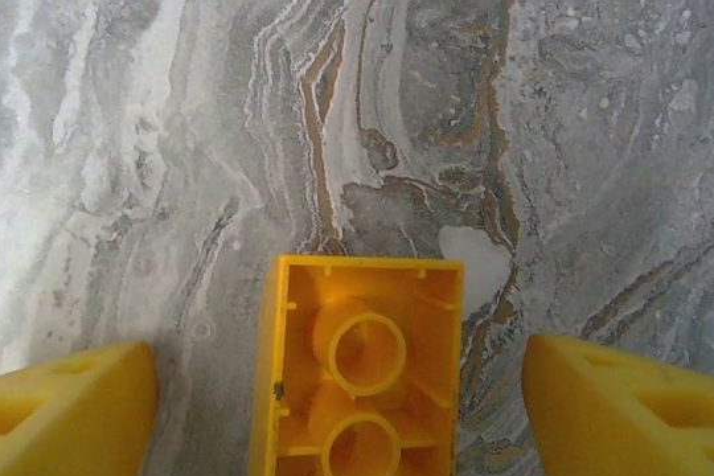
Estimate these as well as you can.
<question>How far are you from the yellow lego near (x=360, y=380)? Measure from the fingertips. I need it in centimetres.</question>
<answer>Approximately 0.9 centimetres.</answer>
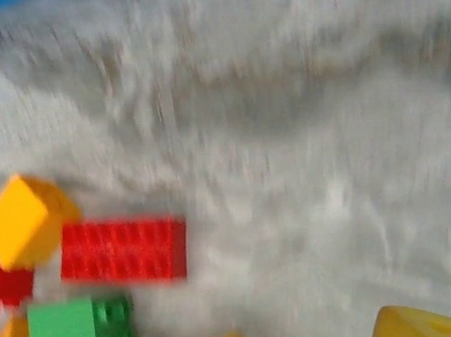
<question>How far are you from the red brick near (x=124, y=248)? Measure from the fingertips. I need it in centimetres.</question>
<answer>Approximately 12.8 centimetres.</answer>
